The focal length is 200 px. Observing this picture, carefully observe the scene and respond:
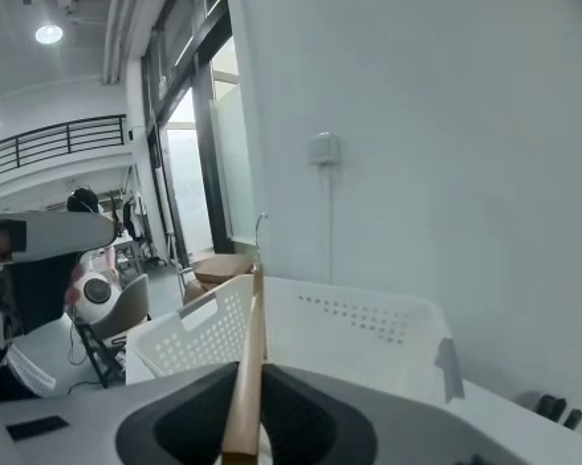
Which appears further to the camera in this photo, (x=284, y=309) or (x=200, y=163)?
(x=200, y=163)

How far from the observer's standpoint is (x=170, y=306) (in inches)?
86.56

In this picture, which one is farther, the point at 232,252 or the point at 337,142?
the point at 232,252

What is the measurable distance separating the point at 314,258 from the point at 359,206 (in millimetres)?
262

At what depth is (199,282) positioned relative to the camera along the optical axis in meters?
1.00

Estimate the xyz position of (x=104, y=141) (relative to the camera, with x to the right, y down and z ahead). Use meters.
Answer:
(-4.267, -2.406, 3.352)

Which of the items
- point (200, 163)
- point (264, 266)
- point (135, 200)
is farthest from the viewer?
point (135, 200)

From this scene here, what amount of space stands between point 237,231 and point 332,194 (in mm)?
1398

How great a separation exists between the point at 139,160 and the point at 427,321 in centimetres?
477.1

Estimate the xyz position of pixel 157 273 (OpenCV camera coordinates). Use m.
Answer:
(-2.570, 0.746, 3.233)

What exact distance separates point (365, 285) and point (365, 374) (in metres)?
0.33

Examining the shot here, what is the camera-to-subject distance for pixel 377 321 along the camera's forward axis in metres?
0.30

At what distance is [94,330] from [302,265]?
115.2cm

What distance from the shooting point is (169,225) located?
11.861 feet

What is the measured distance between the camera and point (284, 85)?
67.9 cm

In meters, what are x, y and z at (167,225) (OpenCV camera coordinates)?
(-2.540, -0.201, 3.660)

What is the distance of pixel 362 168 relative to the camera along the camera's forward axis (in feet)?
1.88

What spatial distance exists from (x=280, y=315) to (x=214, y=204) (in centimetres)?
170.3

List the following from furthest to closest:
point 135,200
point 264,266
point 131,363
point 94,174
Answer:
point 94,174 → point 135,200 → point 264,266 → point 131,363

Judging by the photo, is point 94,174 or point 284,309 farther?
point 94,174

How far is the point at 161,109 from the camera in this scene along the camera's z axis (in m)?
2.42

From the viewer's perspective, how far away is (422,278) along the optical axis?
498 millimetres

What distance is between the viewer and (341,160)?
612 millimetres
